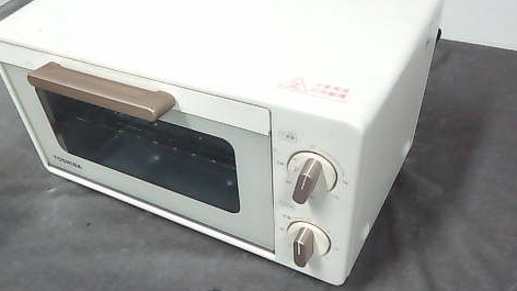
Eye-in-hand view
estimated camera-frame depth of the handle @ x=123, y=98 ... 39 cm
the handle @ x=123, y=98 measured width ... 2 cm
